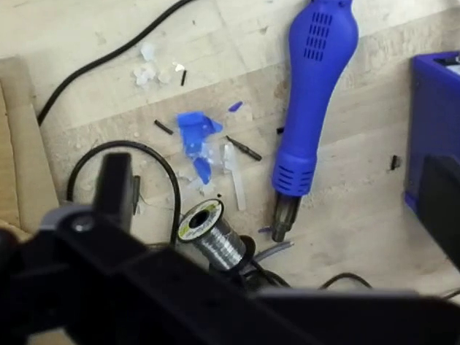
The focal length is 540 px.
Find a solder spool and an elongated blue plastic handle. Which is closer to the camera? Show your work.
Solder spool: pixel (204, 231), depth ≈ 47.9 cm
Elongated blue plastic handle: pixel (324, 28), depth ≈ 42.9 cm
Comparison: 42.9 < 47.9
Closer to the camera: elongated blue plastic handle
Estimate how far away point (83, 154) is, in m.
0.502
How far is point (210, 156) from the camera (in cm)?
49.2
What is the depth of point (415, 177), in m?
0.507
